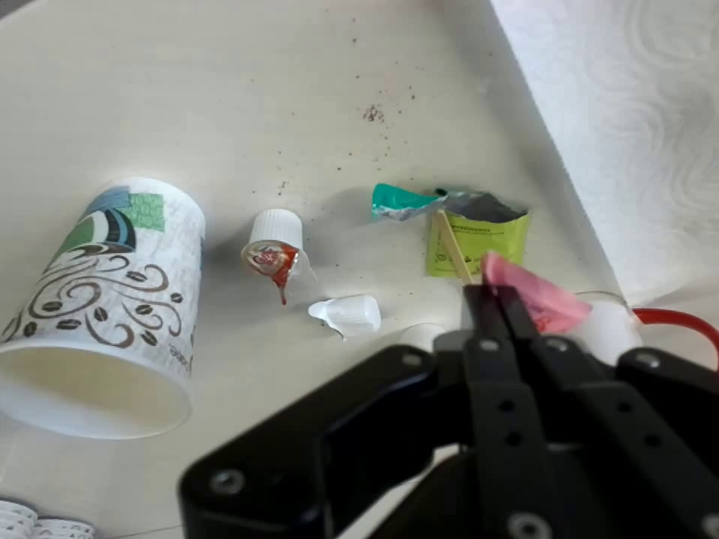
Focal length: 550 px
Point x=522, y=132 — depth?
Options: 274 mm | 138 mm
274 mm

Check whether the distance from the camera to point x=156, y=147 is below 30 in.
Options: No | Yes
Yes

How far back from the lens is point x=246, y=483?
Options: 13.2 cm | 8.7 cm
8.7 cm

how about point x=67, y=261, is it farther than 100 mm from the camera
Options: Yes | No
Yes

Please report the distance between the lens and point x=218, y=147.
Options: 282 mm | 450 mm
282 mm

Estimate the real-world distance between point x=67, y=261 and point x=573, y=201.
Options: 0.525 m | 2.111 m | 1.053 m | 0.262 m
0.262 m

